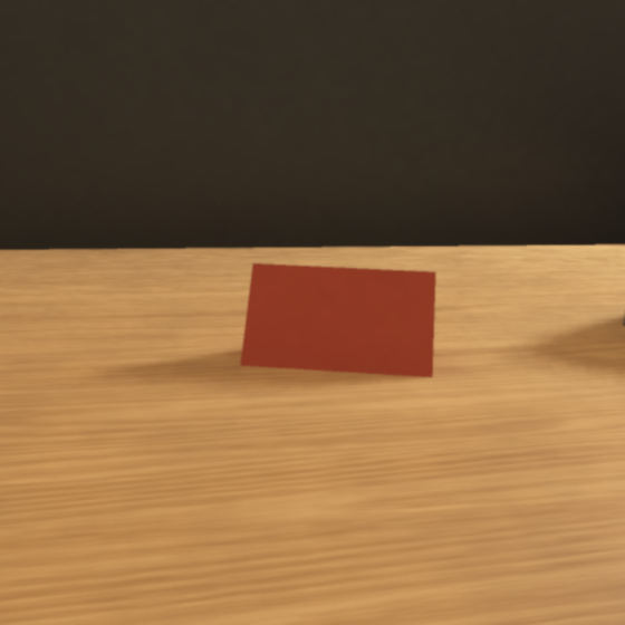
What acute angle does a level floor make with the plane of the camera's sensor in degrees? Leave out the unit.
76
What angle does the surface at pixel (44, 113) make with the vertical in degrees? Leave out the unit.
0
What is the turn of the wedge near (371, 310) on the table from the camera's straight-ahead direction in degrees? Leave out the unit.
84
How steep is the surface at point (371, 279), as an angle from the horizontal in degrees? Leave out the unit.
56
